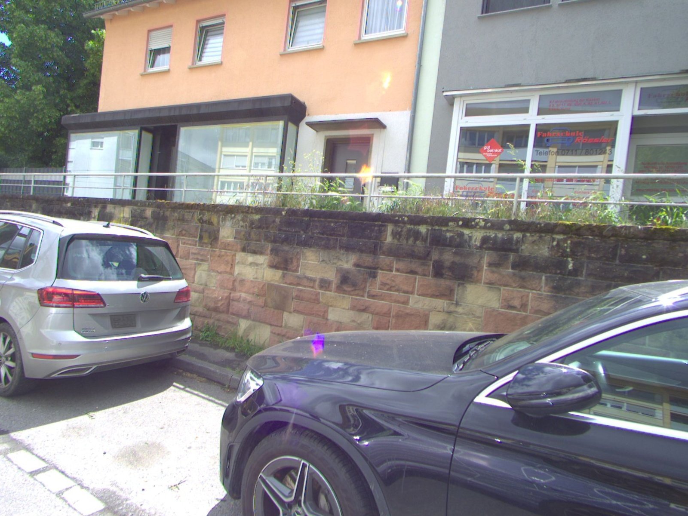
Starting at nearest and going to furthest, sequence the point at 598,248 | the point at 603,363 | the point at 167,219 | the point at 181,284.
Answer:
the point at 603,363, the point at 598,248, the point at 181,284, the point at 167,219

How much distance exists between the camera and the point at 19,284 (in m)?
3.49

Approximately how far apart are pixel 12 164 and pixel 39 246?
1504 cm

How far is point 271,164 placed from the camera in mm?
10096

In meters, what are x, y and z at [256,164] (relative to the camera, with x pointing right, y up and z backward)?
(-2.24, 2.27, -10.69)

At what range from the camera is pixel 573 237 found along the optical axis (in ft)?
12.5

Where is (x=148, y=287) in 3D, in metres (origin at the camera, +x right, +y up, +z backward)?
(-1.88, -0.27, -4.00)

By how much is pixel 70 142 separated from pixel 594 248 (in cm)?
1462

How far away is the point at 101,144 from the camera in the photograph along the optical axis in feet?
42.6

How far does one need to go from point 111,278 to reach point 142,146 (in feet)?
31.1

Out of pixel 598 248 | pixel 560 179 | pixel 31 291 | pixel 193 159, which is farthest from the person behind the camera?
pixel 193 159

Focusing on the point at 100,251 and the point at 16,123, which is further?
the point at 16,123

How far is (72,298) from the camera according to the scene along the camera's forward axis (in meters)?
3.43

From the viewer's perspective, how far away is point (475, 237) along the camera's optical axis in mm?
4207

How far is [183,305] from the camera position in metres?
4.42

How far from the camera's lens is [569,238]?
381 centimetres

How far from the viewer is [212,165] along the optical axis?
10.5 meters

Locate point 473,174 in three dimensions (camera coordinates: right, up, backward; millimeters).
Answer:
(1297, 807, -4377)

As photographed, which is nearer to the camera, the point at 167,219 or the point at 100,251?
the point at 100,251

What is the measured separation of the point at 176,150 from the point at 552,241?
9.85 m

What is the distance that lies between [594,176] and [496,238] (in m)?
0.95

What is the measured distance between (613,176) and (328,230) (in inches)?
109

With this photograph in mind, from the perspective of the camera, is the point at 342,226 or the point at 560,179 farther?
the point at 342,226
